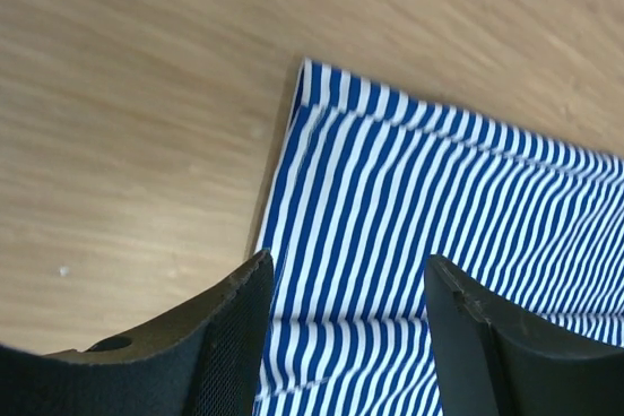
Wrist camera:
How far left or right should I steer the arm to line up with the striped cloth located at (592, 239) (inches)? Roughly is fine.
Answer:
Right 7 inches.
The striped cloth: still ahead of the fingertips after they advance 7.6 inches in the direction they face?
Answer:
No.
